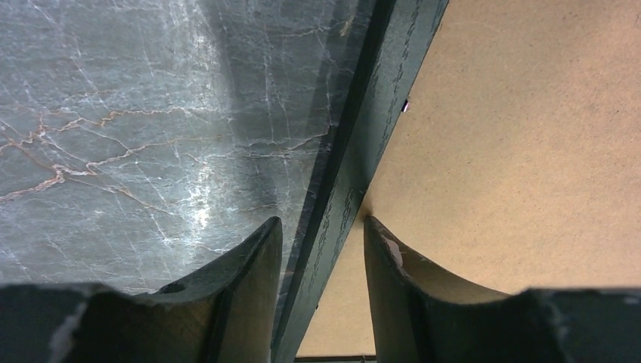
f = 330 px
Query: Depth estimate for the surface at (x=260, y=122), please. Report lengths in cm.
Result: I'd say 12.2 cm.
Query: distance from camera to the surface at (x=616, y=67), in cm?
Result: The depth is 11.1 cm.
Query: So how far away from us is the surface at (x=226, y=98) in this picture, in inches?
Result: Close to 4.5 in.
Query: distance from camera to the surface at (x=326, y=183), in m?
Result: Around 0.141 m.
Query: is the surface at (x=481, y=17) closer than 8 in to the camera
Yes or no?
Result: Yes.
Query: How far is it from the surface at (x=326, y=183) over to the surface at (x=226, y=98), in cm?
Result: roughly 5.3 cm
